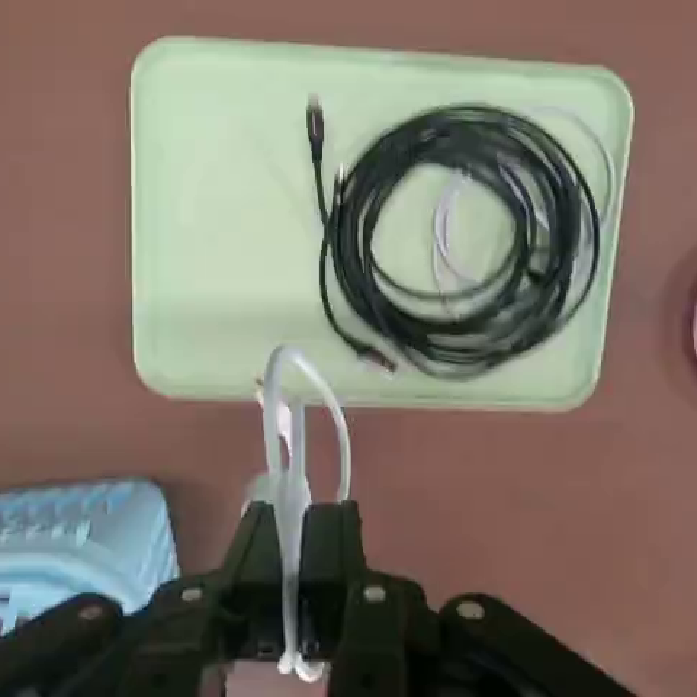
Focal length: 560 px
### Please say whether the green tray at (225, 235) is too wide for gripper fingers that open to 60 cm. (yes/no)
No

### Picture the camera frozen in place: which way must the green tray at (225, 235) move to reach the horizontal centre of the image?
Right

